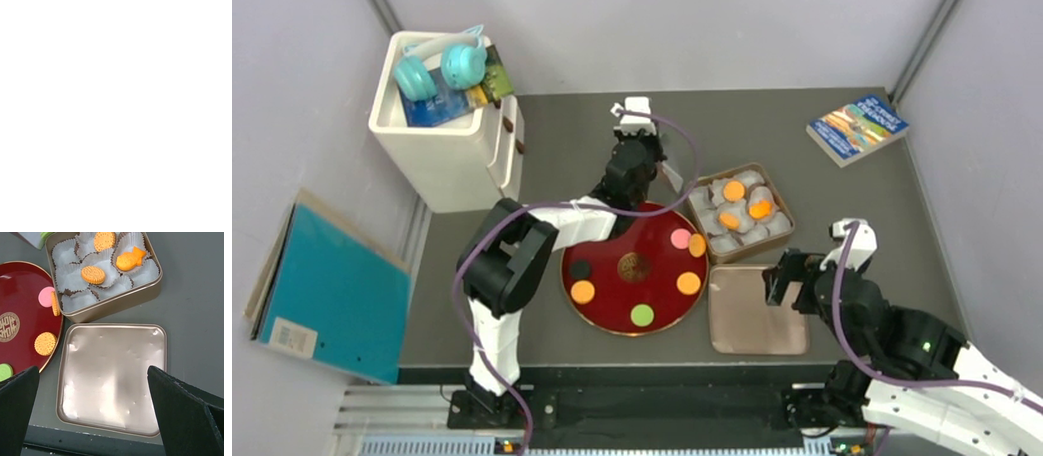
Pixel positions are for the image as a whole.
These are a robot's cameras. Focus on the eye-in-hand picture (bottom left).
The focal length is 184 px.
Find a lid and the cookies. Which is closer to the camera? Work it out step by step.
Lid: pixel (111, 395), depth ≈ 32.3 cm
Cookies: pixel (93, 274), depth ≈ 35.8 cm
Compare the depths: 32.3 < 35.8
Closer: lid
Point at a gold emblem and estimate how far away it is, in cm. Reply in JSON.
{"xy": [6, 326], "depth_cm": 41.3}
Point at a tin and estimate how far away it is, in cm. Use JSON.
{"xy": [111, 309], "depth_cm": 33.4}
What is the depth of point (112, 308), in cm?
33.1
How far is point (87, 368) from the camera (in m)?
0.34
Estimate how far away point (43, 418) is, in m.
0.35
